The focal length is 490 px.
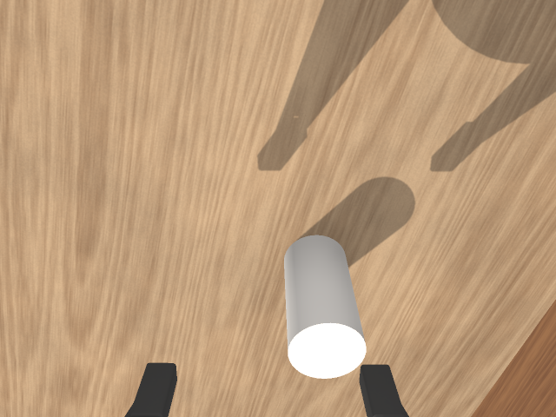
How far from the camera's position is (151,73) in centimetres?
18.6

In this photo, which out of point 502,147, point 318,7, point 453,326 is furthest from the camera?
point 453,326

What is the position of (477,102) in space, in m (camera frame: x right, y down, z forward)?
(0.079, -0.042, 0.194)

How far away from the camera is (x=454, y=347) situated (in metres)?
0.264

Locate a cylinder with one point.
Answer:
(321, 309)

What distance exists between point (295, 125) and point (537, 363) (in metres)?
0.199

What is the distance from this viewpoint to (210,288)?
0.240 metres

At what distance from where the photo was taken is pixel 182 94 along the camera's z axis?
0.190 metres

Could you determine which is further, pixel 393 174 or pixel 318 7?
pixel 393 174

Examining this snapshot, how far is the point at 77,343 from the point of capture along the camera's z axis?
0.258 metres

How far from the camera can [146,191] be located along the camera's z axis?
212mm

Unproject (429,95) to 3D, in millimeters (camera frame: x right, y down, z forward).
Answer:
(60, -45, 192)

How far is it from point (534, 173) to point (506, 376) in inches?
5.22

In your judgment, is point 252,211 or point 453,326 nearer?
point 252,211

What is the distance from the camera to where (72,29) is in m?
0.177

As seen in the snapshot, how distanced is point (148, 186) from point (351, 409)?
0.591ft

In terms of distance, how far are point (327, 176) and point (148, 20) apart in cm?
9.3

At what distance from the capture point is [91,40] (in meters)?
0.179
